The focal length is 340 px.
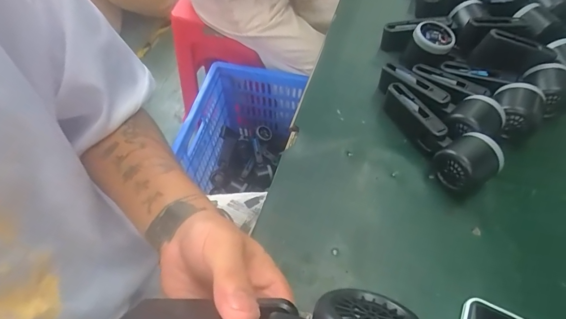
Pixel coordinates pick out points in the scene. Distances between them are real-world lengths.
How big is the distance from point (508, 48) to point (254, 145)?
2.684 feet

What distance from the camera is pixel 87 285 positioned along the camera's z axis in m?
0.331

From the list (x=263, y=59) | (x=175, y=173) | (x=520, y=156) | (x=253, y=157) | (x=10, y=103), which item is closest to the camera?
(x=10, y=103)

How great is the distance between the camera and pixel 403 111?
44.4 cm

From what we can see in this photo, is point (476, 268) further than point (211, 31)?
No

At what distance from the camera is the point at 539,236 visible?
381 millimetres

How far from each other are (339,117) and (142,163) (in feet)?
0.870

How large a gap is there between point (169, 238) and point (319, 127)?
26.2 centimetres

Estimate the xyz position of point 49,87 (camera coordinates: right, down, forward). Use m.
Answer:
(-0.192, -0.059, 0.280)

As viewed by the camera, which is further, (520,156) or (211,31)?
(211,31)

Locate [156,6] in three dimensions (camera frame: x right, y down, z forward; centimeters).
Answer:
(-64.5, -78.3, 174.2)

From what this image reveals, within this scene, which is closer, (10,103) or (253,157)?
(10,103)

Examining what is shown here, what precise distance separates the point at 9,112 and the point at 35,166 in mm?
45

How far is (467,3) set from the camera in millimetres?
527

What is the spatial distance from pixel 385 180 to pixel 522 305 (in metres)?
0.183

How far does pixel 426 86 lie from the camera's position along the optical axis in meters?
0.451

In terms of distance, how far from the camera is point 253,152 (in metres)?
1.164

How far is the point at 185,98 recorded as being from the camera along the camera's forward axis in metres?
1.241

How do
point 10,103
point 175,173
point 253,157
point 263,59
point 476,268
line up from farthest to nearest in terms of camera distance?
1. point 253,157
2. point 263,59
3. point 476,268
4. point 175,173
5. point 10,103

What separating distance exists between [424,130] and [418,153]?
0.033 m

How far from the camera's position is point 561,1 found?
0.548 metres

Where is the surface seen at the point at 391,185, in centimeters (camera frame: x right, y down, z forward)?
(13.4, 3.2, 42.2)

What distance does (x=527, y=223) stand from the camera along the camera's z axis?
0.392m
